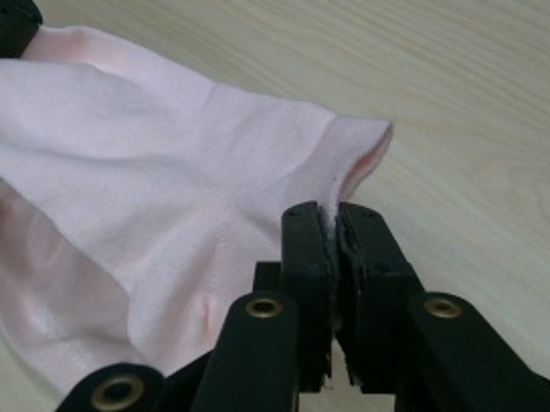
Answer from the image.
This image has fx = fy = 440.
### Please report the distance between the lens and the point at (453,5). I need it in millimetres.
About 272 millimeters

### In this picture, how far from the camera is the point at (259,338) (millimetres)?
About 64 millimeters

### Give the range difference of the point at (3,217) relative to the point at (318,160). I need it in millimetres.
About 110 millimeters

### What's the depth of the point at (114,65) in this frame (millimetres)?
About 177 millimeters

